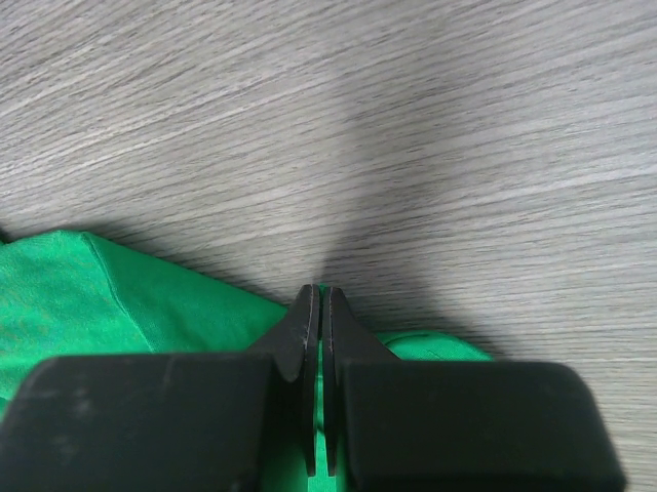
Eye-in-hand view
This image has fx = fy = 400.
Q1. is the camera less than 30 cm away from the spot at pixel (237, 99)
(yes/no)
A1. Yes

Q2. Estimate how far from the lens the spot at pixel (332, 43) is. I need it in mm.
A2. It's 115 mm away.

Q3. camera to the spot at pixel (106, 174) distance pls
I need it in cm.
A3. Its depth is about 16.5 cm.

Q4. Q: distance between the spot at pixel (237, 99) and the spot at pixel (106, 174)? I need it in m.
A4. Around 0.073 m, point to point.

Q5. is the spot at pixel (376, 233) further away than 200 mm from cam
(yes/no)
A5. No

